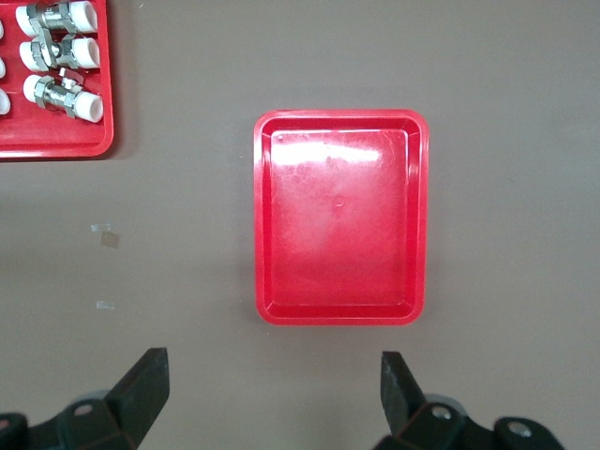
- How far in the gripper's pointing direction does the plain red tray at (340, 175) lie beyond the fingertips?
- About 0.426 m.
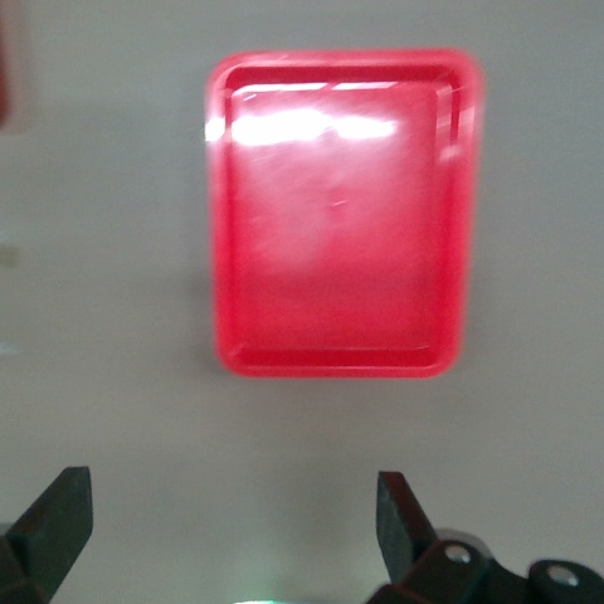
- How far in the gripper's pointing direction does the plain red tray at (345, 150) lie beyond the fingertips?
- About 0.366 m.
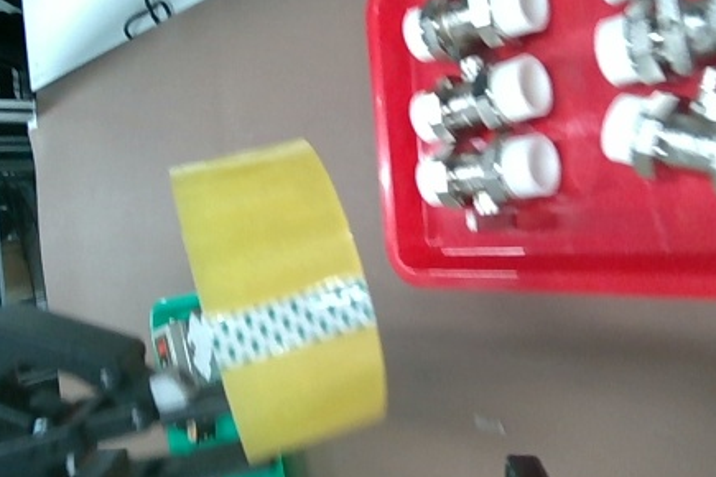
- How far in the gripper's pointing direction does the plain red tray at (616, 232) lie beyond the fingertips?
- About 0.259 m.
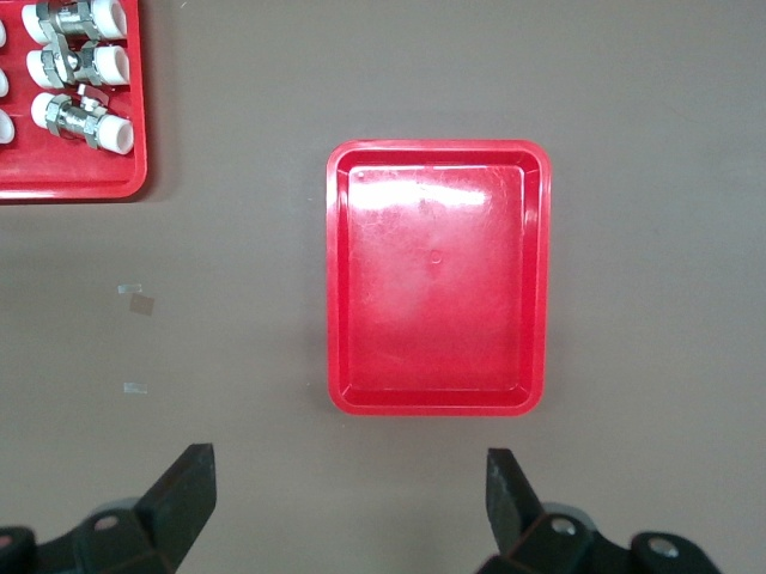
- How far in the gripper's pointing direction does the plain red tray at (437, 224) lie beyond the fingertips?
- About 0.423 m.
